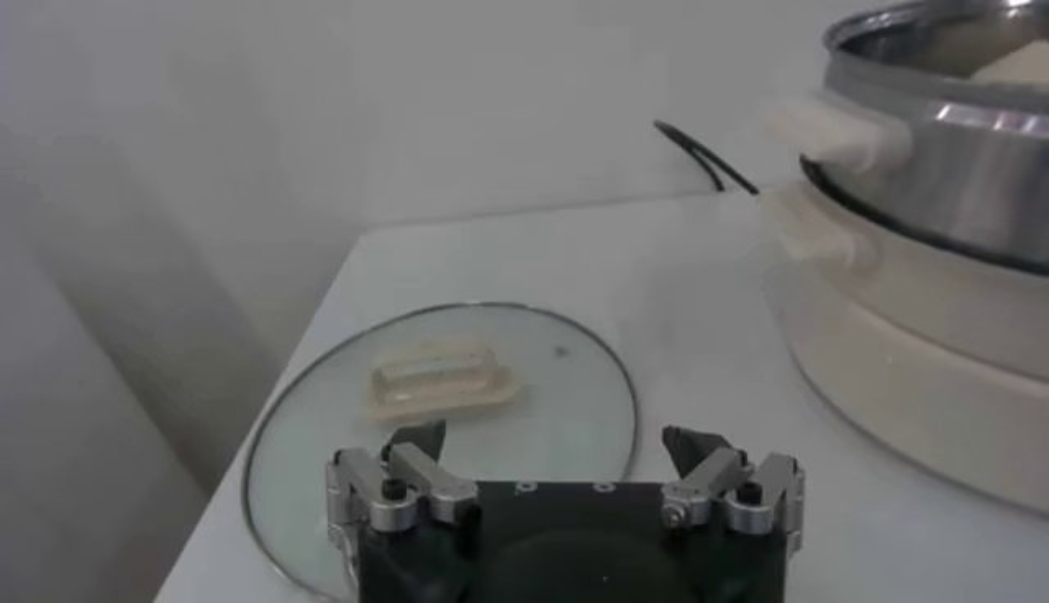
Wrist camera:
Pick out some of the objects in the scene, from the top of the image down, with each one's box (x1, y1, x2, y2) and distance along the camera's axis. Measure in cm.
1. cream electric cooker: [761, 0, 1049, 511]; 27.8 cm
2. stainless steel steamer pot: [785, 0, 1049, 274]; 26.4 cm
3. black power cord: [654, 120, 759, 197]; 52.7 cm
4. glass pot lid: [241, 303, 636, 600]; 41.2 cm

